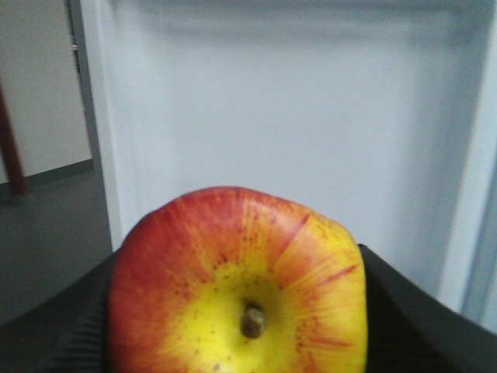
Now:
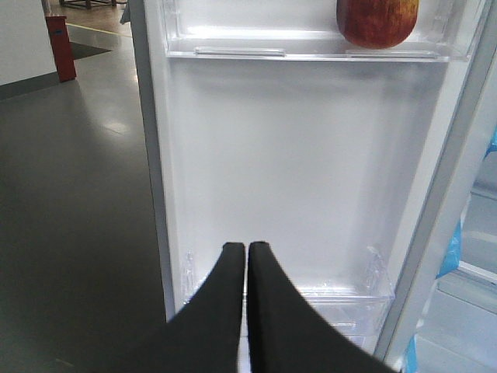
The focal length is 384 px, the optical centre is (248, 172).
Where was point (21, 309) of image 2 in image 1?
out of view
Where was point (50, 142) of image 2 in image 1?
[79, 234]
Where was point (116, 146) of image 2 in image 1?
hidden
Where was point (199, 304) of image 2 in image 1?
on the gripper
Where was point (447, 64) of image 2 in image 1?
out of view
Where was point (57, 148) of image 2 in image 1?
[85, 242]
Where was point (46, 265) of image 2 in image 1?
out of view
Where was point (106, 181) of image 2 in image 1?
hidden
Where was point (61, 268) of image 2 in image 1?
out of view
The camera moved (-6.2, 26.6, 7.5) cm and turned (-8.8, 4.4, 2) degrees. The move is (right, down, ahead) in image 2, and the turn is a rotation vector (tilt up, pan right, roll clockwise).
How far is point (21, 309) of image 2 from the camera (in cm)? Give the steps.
Match in image 1: out of view, so can't triangulate
Estimated depth ≈ 138.0 cm
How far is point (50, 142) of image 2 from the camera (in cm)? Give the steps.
Match in image 1: (79, 234)
Lens distortion: small
Corrected for the turn = (79, 234) rotated by (8.8, -4.4, -2) degrees = (47, 182)
Disparity in y = 182 − 142 = 40 px
Pixels from centre = 182 − 172 = 10 px
Depth = (focal length × move down − pixels from centre × move ahead) ÷ disparity = (384 × 26.6 − 10 × 7.5) ÷ 40 = (10214.4 − 75) ÷ 40 = 10139.4 ÷ 40 = 253.5 cm
